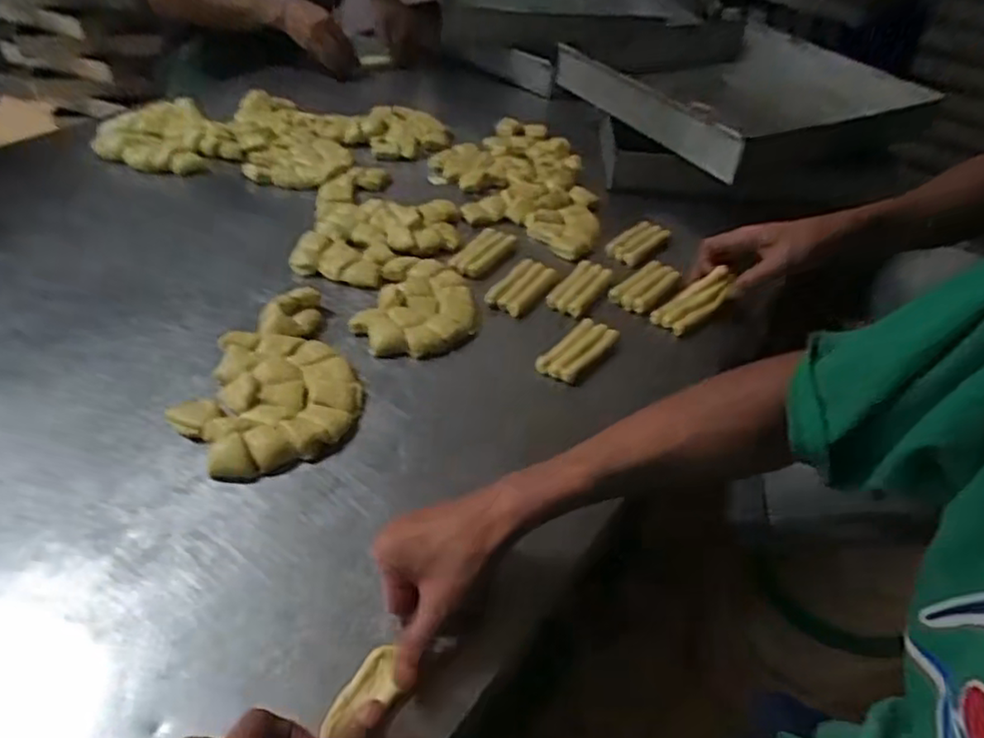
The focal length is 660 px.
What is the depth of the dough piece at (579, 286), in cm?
76.2
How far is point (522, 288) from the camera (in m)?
0.75
